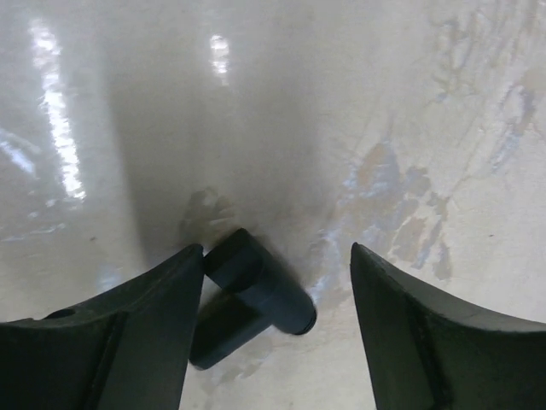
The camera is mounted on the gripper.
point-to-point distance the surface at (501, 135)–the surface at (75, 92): 0.196 metres
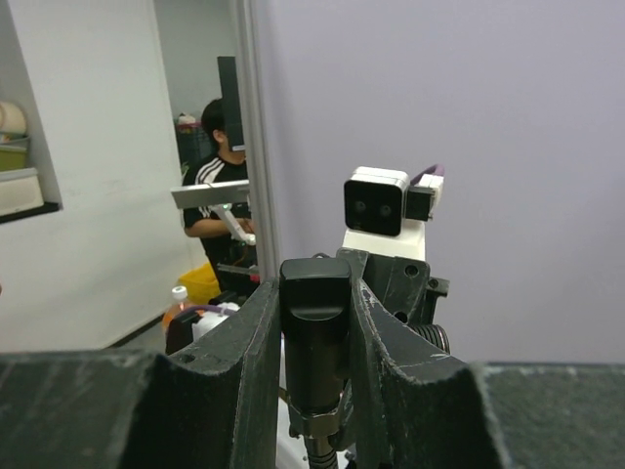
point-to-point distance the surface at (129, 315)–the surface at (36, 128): 1.256 metres
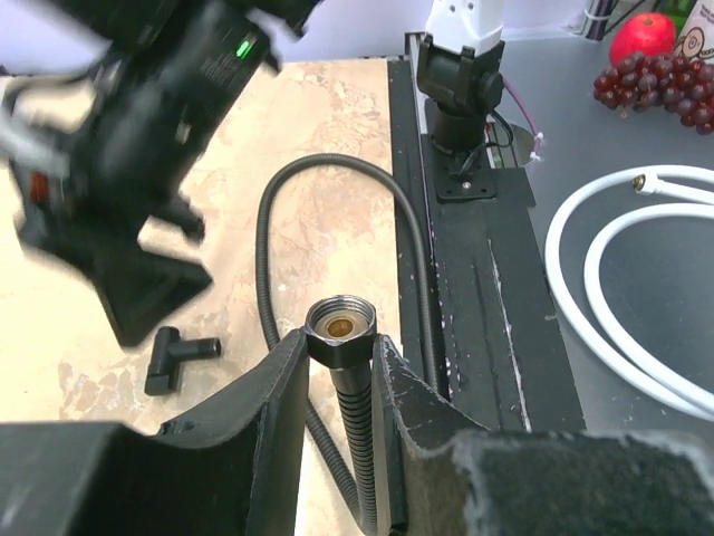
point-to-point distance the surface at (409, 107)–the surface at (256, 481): 0.631 metres
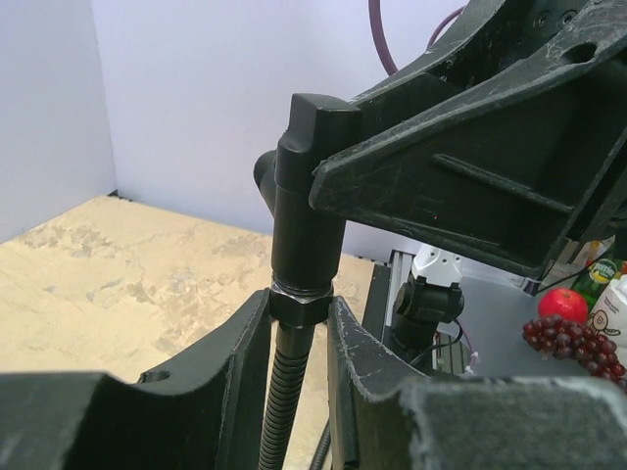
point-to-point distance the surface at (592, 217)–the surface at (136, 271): 0.732 metres
